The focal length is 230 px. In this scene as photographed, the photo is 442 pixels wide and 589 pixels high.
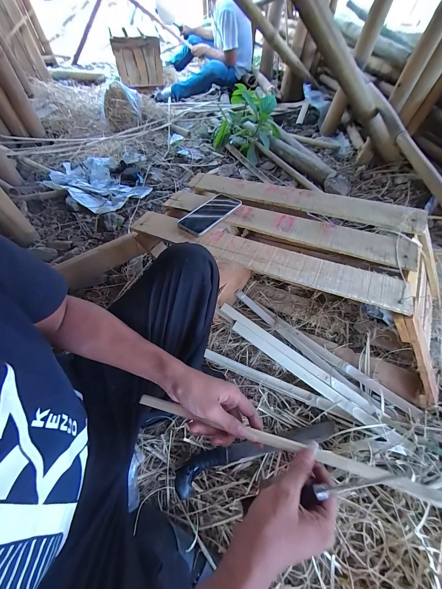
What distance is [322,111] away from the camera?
1.466m

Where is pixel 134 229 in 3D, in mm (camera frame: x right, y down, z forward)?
(-210, -158, 553)

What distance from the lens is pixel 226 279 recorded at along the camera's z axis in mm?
715

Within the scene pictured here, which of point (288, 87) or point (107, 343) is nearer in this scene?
point (107, 343)

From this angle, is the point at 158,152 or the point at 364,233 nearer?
the point at 364,233

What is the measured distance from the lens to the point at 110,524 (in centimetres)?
32.1

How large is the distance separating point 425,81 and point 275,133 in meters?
0.647

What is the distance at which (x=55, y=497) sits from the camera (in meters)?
0.226

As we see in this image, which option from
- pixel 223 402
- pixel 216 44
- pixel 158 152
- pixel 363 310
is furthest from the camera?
pixel 216 44

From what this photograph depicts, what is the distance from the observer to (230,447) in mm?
534

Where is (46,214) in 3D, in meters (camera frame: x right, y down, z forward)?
(-0.780, -0.356, 1.025)

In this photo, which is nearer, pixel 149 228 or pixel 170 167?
pixel 149 228

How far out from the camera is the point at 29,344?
0.734 feet

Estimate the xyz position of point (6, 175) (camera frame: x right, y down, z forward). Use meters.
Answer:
(-1.038, -0.578, 1.110)

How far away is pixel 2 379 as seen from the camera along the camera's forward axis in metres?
0.184

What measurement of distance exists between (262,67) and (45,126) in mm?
1742

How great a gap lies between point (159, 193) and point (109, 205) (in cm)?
23.6

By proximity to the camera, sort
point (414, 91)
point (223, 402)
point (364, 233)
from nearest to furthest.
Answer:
point (223, 402) → point (364, 233) → point (414, 91)

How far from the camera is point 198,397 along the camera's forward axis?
30.3 cm

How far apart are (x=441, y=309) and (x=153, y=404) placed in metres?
0.753

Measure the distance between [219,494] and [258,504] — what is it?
33.9 cm

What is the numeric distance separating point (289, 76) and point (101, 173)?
4.521 ft

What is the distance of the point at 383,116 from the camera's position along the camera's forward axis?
929mm
